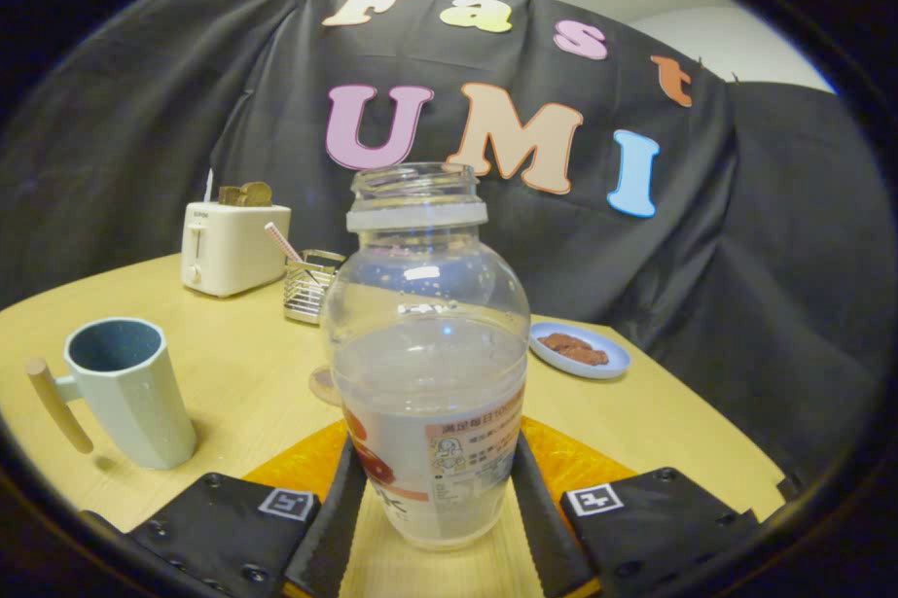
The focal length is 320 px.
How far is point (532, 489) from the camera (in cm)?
8.1
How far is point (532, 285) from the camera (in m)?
0.826
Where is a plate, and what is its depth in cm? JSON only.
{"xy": [605, 370], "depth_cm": 40.9}
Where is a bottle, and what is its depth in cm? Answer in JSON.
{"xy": [423, 305], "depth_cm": 8.3}
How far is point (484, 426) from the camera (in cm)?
8.6
